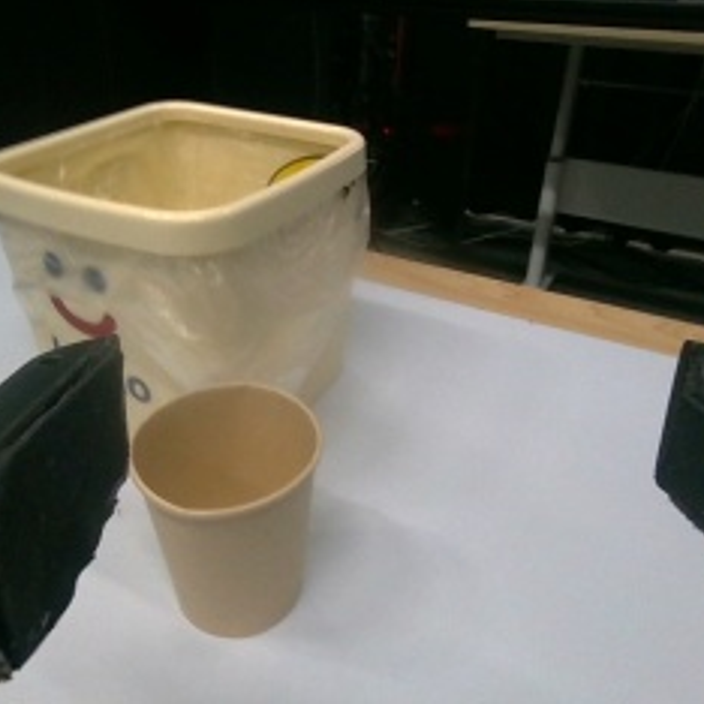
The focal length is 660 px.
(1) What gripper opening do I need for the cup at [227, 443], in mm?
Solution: I'd estimate 56 mm.
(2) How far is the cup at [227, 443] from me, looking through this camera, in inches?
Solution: 11.3 in from the camera.
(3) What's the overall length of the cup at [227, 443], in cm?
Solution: It comes to about 10.1 cm.
